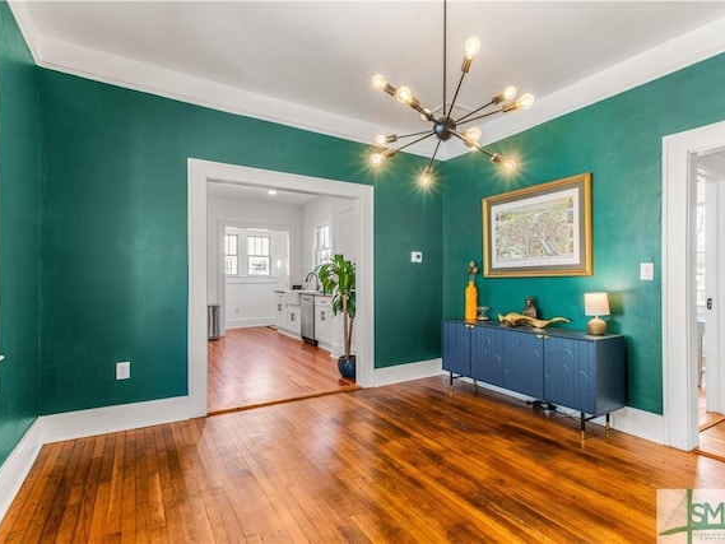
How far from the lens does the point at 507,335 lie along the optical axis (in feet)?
10.8

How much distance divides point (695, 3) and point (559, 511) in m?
3.01

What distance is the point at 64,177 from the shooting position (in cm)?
288

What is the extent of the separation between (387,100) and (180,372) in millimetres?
3014

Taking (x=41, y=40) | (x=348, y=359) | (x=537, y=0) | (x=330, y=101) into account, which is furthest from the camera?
(x=348, y=359)

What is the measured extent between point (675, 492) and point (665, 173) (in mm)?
2045

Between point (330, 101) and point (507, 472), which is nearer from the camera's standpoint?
point (507, 472)

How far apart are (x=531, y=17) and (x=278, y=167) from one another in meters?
2.35

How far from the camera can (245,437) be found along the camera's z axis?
9.33 ft

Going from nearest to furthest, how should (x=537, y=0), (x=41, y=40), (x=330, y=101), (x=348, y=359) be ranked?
(x=537, y=0), (x=41, y=40), (x=330, y=101), (x=348, y=359)

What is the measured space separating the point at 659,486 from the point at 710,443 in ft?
3.08

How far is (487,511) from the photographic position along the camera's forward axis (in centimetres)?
190

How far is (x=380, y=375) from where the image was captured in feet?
13.7

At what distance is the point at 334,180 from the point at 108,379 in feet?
8.49

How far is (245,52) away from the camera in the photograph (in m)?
2.88

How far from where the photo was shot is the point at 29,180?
8.56ft

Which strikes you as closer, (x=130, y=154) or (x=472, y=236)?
(x=130, y=154)

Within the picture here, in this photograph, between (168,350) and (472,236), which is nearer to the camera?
(168,350)

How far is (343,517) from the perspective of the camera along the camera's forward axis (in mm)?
1882

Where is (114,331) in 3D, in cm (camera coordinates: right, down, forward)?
(-190, 46, 302)

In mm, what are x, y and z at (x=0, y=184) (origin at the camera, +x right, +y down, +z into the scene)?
(-1865, -454, 2066)

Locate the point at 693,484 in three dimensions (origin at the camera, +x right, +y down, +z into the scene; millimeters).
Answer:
(1880, 1207, 2087)

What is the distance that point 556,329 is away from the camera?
3.22 m
